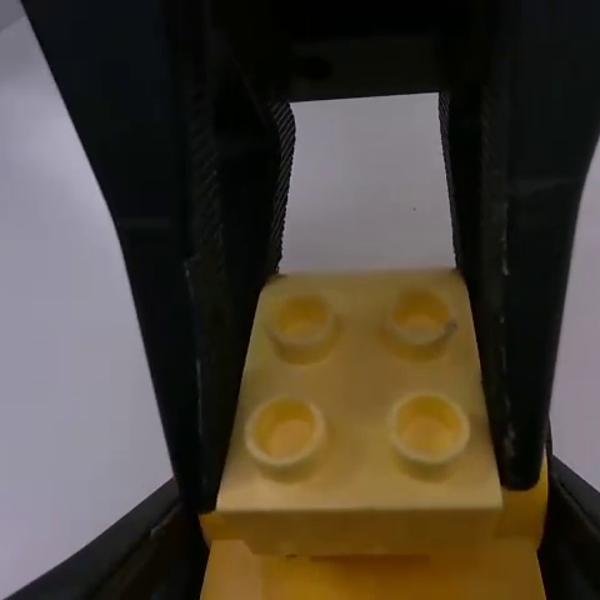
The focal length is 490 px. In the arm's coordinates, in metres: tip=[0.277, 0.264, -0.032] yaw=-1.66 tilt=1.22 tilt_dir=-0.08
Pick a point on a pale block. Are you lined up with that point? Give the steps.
Pale block: at (360, 386)
Going straight down, the gripper lands at: (375, 485)
Gap right in the image ≈ -0.001 m
Gap up in the image ≈ 0.000 m
Image right, in the arm's axes = (cos(yaw), sin(yaw)) = (cos(-1.66), sin(-1.66)) = (-0.089, -0.996)
Image up, in the arm's axes = (-sin(yaw), cos(yaw)) = (0.996, -0.089)
Move = gap right × image right + gap up × image up = -0.001 × (-0.089, -0.996) + 0.000 × (0.996, -0.089) = (0.000, 0.001) m
New position = tip + move = (0.277, 0.264) + (0.000, 0.001) = (0.277, 0.265) m
Distance to move = √(0.000² + 0.001²) = 0.001 m
Lined up (within 0.02 m)? 0.001 < 0.02, so yes
